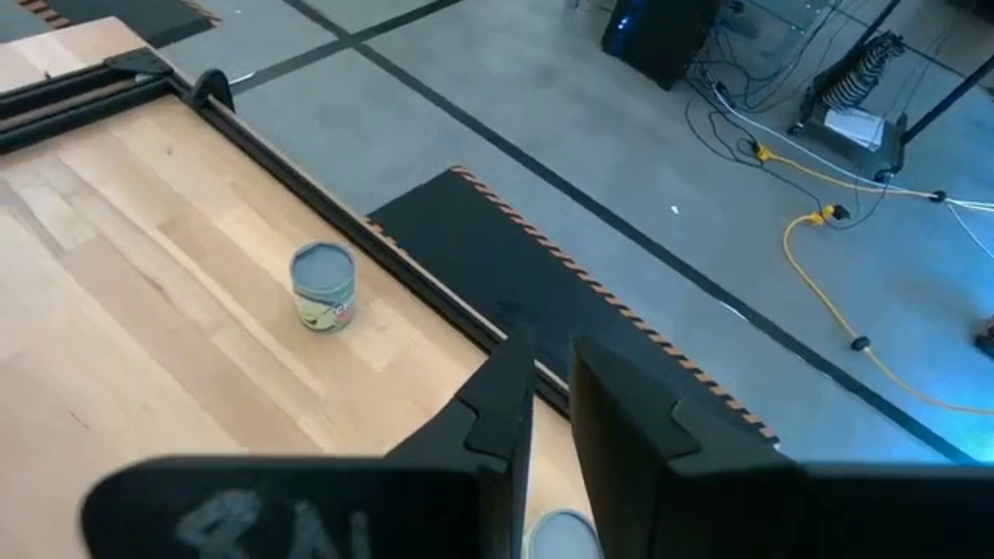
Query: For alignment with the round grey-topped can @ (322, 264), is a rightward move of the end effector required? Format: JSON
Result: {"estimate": false}
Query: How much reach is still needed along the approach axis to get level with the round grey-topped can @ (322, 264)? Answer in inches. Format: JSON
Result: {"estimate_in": 15}
